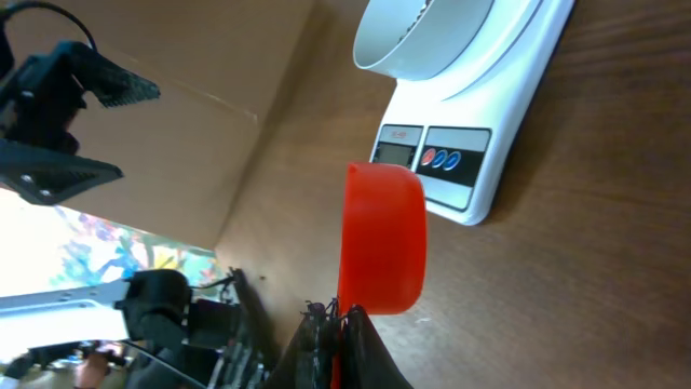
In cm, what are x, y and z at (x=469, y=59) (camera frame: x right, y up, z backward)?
(8.6, 9.1, -23.8)

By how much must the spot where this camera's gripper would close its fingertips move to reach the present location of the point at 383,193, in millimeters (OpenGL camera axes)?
(14, 35, -23)

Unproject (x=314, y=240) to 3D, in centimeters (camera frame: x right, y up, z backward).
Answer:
(-3.5, -5.9, -44.4)

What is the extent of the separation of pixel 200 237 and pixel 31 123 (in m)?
0.746

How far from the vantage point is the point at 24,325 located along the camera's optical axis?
40.0cm

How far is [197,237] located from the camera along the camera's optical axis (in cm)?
99.9

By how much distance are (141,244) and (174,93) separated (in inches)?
72.47

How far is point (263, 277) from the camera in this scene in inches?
21.86

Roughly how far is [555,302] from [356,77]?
1.388 ft

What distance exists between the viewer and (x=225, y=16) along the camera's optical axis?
0.944m

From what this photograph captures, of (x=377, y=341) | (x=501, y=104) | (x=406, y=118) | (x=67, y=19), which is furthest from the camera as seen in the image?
(x=67, y=19)

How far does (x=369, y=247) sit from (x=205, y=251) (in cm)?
100.2

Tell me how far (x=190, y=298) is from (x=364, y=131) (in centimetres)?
32.3

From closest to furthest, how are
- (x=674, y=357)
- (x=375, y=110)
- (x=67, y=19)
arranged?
(x=674, y=357) → (x=375, y=110) → (x=67, y=19)

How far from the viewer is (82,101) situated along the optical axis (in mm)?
351

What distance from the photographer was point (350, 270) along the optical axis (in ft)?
0.358

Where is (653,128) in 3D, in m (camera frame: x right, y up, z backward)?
(0.146, 0.031, -0.163)

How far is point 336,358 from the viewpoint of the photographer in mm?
78

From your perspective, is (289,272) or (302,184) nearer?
(289,272)

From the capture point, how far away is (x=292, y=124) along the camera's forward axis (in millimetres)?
750

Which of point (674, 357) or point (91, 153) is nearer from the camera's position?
point (674, 357)

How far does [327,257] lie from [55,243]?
2535 mm

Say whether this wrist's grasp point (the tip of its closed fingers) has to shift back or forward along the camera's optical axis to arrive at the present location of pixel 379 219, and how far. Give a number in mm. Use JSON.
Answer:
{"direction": "forward", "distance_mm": 19}

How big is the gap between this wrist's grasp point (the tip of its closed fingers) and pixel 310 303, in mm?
314

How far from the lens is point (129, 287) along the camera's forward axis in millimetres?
443

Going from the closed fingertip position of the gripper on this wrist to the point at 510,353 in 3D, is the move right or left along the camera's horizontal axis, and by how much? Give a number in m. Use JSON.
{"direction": "right", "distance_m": 0.089}

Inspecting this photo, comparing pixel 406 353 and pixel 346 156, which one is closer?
pixel 406 353
